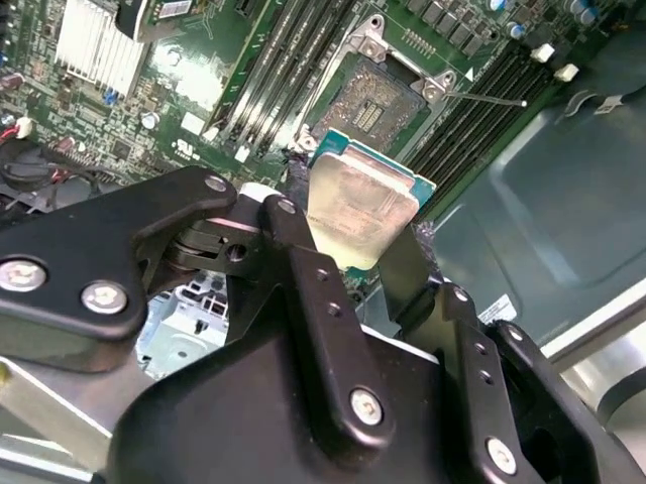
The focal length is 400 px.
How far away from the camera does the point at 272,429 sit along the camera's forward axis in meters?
0.06

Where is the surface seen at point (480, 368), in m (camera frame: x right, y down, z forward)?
(0.034, 0.028, 0.086)

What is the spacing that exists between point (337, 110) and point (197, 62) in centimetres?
9.2

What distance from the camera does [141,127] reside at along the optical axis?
0.27m

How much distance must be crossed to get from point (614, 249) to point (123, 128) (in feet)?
0.96

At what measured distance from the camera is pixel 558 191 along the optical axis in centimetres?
21.5

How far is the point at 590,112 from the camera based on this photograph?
0.731 ft

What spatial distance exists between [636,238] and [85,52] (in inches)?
11.94

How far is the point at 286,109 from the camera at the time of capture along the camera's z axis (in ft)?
0.84

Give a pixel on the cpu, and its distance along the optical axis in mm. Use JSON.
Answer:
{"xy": [358, 207], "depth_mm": 145}

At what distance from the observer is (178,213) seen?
87 millimetres

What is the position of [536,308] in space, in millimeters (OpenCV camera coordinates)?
(103, 33, 191)

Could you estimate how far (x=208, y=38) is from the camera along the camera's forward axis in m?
0.24

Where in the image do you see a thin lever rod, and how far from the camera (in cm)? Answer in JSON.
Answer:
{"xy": [486, 98], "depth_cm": 25.0}

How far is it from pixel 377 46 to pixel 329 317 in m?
0.20

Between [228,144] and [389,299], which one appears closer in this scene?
[389,299]

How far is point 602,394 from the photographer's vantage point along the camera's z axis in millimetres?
309

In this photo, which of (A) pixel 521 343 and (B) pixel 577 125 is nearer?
(A) pixel 521 343

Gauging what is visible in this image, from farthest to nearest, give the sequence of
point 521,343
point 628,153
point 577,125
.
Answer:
point 577,125, point 628,153, point 521,343
